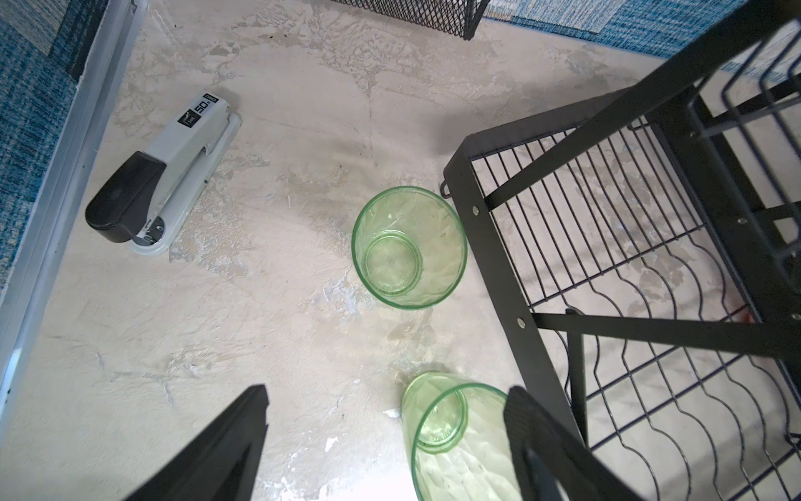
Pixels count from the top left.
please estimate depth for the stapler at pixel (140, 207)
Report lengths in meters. 0.217
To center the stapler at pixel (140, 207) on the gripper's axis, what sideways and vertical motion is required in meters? left 0.192, up 0.013
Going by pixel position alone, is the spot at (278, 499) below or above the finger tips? below
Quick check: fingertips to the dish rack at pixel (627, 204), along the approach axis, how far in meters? 0.240
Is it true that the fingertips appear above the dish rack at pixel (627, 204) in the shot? no
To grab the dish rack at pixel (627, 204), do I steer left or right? right
